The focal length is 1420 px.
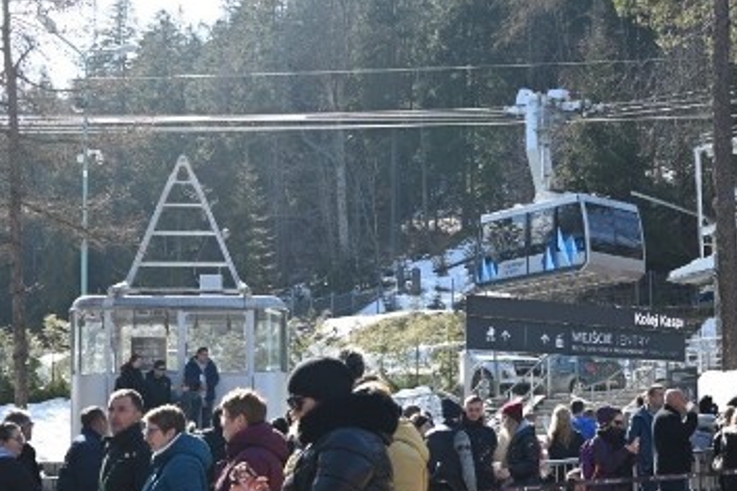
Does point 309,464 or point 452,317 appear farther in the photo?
point 452,317

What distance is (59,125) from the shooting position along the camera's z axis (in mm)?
34359

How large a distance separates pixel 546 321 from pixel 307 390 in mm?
12897

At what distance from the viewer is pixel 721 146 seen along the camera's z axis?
2265 cm

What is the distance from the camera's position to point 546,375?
104 feet

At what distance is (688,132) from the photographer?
52735 mm

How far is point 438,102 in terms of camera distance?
69.1 m

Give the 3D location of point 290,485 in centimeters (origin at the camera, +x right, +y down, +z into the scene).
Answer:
(-32, 101, 601)

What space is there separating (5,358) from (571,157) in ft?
65.2

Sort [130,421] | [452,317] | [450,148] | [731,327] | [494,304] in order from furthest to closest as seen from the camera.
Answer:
[450,148] > [452,317] > [731,327] > [494,304] > [130,421]

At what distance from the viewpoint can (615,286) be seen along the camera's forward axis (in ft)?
155

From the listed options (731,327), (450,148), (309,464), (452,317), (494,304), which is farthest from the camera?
(450,148)

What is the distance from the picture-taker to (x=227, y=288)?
27132 millimetres

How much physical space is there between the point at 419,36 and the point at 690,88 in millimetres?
22156

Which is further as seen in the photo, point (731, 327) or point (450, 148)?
point (450, 148)

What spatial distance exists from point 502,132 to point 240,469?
61.0 metres

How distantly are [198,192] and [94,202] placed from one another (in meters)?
8.21

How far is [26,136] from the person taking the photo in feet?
113

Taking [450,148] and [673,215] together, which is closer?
[673,215]

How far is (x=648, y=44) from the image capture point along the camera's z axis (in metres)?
61.5

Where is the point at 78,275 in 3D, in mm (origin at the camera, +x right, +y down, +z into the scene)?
(-13438, 1491, 69362)

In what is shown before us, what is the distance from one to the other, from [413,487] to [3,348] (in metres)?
33.8

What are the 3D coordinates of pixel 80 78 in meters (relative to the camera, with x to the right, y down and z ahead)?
(-6.91, -4.03, 36.37)
